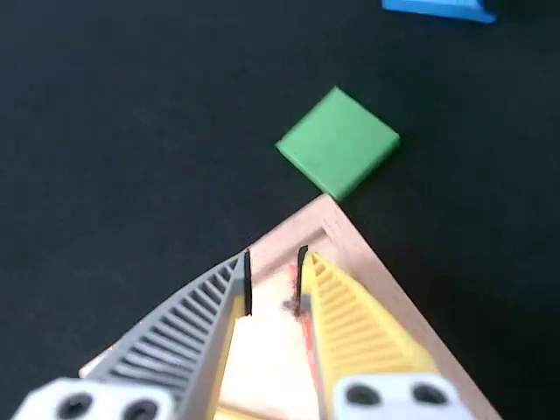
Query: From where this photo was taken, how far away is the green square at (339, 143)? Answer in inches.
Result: about 6.2 inches
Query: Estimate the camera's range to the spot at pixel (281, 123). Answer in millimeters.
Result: about 170 millimeters
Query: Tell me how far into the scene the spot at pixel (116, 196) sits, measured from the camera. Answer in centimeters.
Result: about 18.0 centimeters
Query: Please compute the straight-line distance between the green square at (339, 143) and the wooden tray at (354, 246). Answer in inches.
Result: about 1.6 inches
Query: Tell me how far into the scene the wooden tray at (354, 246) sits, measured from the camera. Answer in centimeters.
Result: about 14.8 centimeters
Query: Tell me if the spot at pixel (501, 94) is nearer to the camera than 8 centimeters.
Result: no
